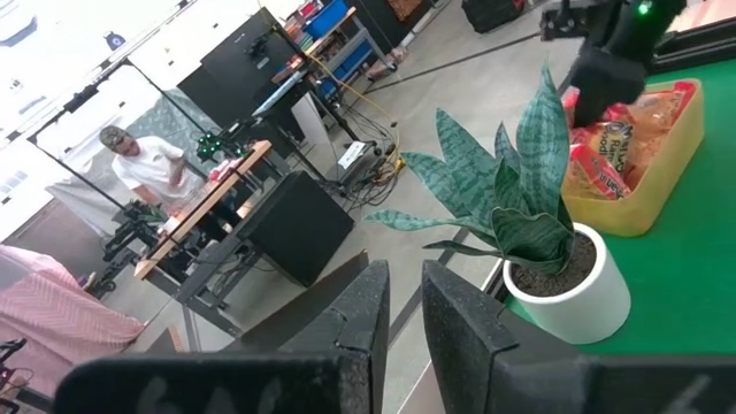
Please report the distance between the lens and the surface at (37, 117). Reply in plain English.
I'd say 3.52 metres.

Determine whether the surface at (244, 200) is positioned farther from the camera than the surface at (397, 75).
No

What depth does the camera see the surface at (273, 277) at? Reply in plain English.
Roughly 3.01 metres.

does the surface at (250, 336) exceed 4 metres in distance from the camera
No

